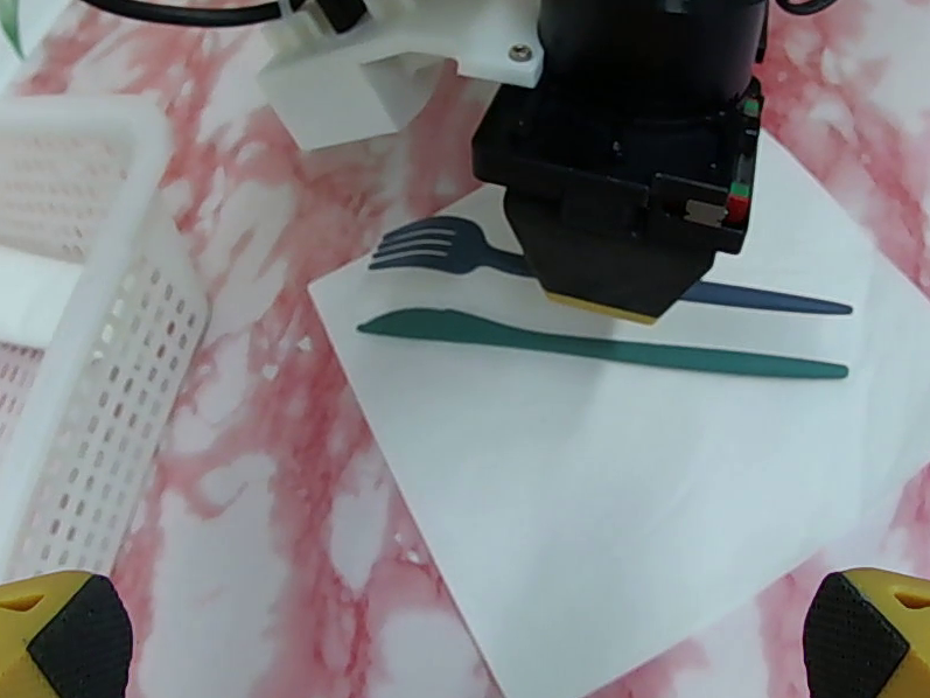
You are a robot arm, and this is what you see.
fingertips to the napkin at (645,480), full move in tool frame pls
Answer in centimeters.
right 7.3 centimeters, down 10.5 centimeters, forward 12.5 centimeters

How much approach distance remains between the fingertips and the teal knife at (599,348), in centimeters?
17.2 centimeters

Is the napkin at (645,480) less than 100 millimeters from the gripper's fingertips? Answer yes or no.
no

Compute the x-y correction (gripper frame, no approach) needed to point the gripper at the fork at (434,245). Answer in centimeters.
right 0.4 centimeters, down 6.9 centimeters

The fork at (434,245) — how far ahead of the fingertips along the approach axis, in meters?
0.233 meters

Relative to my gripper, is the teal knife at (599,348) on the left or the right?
right

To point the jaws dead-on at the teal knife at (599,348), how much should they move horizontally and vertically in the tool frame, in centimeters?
right 6.2 centimeters, down 8.1 centimeters

